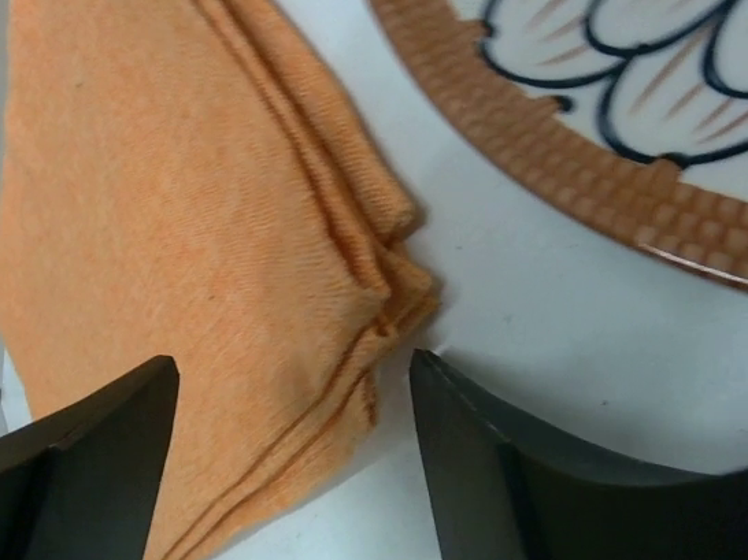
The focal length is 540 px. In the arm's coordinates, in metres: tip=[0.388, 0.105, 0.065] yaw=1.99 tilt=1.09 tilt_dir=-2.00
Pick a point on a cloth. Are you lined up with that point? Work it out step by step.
Cloth: at (204, 211)
Where the gripper would land if lowered vertically: (312, 360)
Error right in the image: about -0.084 m
Error up in the image: about 0.043 m
Image right, in the arm's axes = (cos(yaw), sin(yaw)) = (cos(1.99), sin(1.99)) = (-0.407, 0.913)
Image up, in the arm's axes = (-sin(yaw), cos(yaw)) = (-0.913, -0.407)
Move = error right * image right + error up * image up = -0.084 * (-0.407, 0.913) + 0.043 * (-0.913, -0.407) = (-0.005, -0.094) m
New position = tip + move = (0.388, 0.105) + (-0.005, -0.094) = (0.383, 0.011) m
Distance to move = sqrt((-0.005)^2 + (-0.094)^2) = 0.094 m
Lined up (within 0.02 m)? 0.094 >= 0.02, so no
